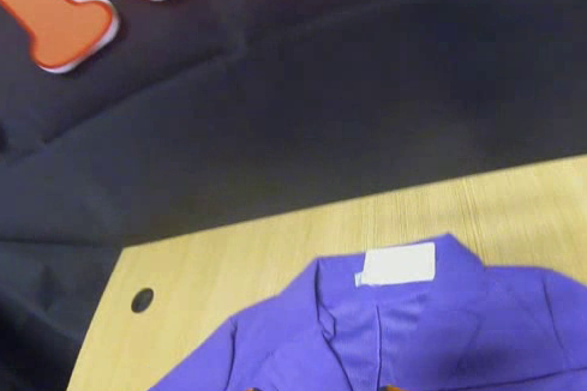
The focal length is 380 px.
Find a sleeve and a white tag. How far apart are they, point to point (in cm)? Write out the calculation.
Sleeve: at (189, 390), depth ≈ 43.8 cm
White tag: at (402, 264), depth ≈ 43.5 cm
Offset across the image ≈ 32.0 cm
Depth offset = 43.8 - 43.5 = 0.3 cm
Straight-line distance = √(offset across the image² + depth offset²) = √(32.0² + 0.3²) = 32.0 cm
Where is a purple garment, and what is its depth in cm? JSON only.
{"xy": [503, 342], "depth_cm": 32.8}
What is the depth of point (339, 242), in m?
0.520
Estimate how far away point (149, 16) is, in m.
0.253
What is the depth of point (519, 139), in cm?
39.3
